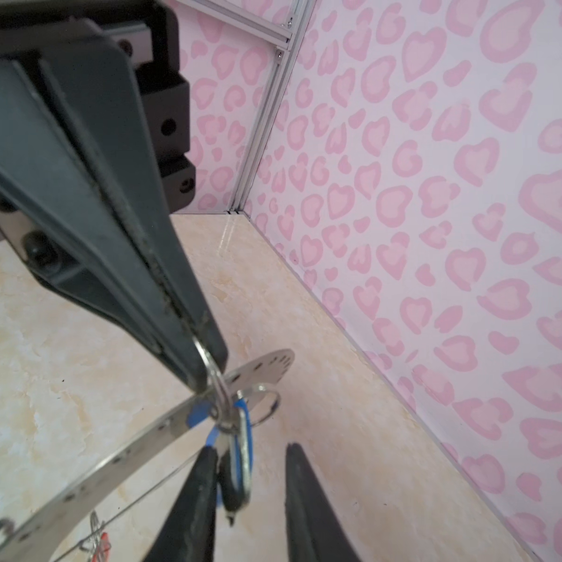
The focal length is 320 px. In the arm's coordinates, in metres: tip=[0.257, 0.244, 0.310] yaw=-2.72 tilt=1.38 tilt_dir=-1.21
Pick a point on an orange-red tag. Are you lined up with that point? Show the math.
Orange-red tag: pixel (103, 539)
Where the gripper would land if it went straight down: (246, 462)
Offset right in the picture ≈ -0.043 m
Offset up in the picture ≈ 0.053 m (as if seen from straight overhead; perspective puts the point's pixel below the landing spot)
Picture right, in the arm's axes = (cos(yaw), sin(yaw)) = (cos(-2.72), sin(-2.72)) = (-0.912, -0.409)
Picture up, in the arm's axes = (-sin(yaw), cos(yaw)) = (0.409, -0.912)
Move = offset right × picture right + offset up × picture up = -0.043 × (-0.912, -0.409) + 0.053 × (0.409, -0.912) = (0.061, -0.031) m
Goal = tip + move = (0.257, 0.244) + (0.061, -0.031) = (0.318, 0.213) m
Distance to move = √(0.061² + (-0.031)²) = 0.068 m
Lined up (within 0.02 m)? 0.068 ≥ 0.02, so no
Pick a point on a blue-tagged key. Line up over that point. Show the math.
Blue-tagged key: pixel (243, 452)
Where the gripper would land if it went straight down: (246, 462)
Offset right in the picture ≈ -0.005 m
Offset up in the picture ≈ -0.004 m
Picture right, in the arm's axes = (cos(yaw), sin(yaw)) = (cos(-2.72), sin(-2.72)) = (-0.912, -0.409)
Picture up, in the arm's axes = (-sin(yaw), cos(yaw)) = (0.409, -0.912)
Move = offset right × picture right + offset up × picture up = -0.005 × (-0.912, -0.409) + (-0.004) × (0.409, -0.912) = (0.003, 0.006) m
Goal = tip + move = (0.257, 0.244) + (0.003, 0.006) = (0.260, 0.250) m
Distance to move = √(0.003² + 0.006²) = 0.007 m
Lined up already (within 0.02 m)? 0.007 < 0.02, so yes
